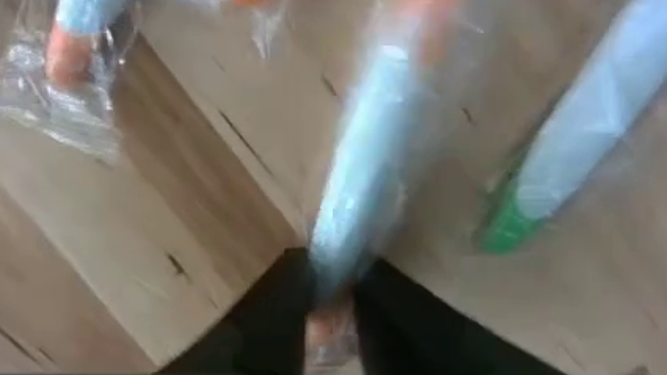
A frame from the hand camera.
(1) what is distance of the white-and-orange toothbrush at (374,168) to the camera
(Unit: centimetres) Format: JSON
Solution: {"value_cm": 9.3}
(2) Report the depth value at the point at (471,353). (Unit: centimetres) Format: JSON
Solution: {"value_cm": 6.6}
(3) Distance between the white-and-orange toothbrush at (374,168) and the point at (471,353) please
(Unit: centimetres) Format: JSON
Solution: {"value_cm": 3.8}
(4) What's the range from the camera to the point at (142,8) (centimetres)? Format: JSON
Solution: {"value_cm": 9.5}
